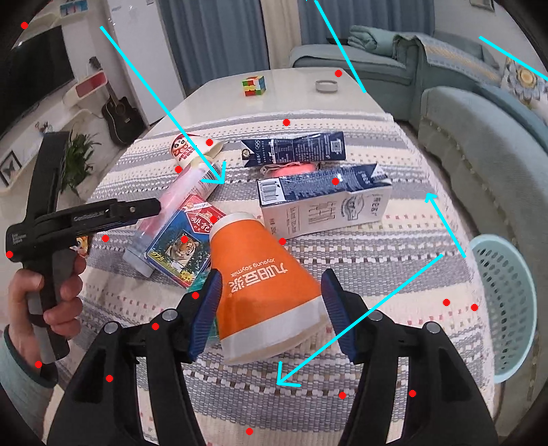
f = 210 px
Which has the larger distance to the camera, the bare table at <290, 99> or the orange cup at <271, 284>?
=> The bare table
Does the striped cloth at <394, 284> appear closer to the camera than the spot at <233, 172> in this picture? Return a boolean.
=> True
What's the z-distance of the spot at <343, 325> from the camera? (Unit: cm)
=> 7.9cm
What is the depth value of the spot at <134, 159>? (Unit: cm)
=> 41.6cm
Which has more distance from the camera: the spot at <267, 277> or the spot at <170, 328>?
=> The spot at <267, 277>
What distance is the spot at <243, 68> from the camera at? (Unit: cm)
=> 170.7cm
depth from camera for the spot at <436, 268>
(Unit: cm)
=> 17.2cm
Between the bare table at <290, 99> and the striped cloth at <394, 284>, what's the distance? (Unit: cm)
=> 53.2cm
